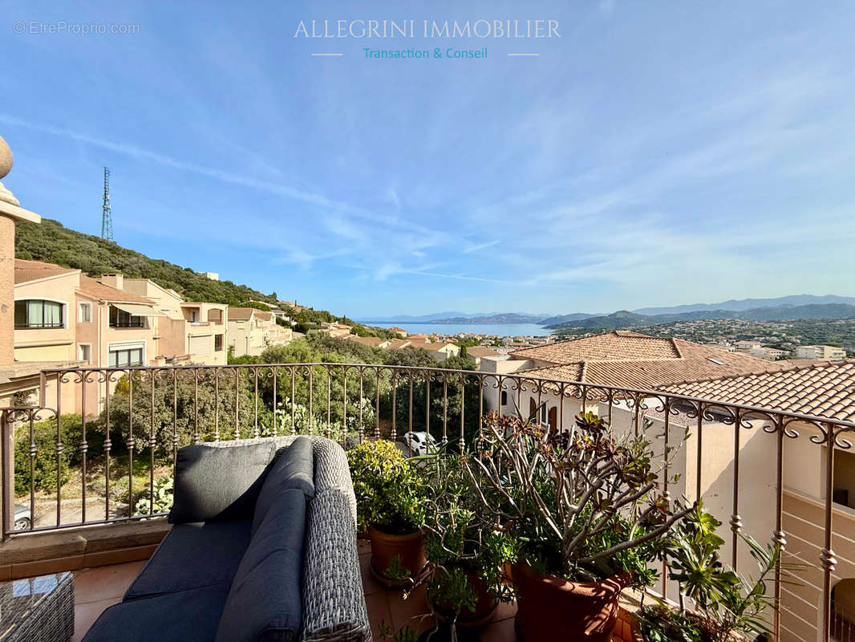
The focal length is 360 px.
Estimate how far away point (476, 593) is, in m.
1.688
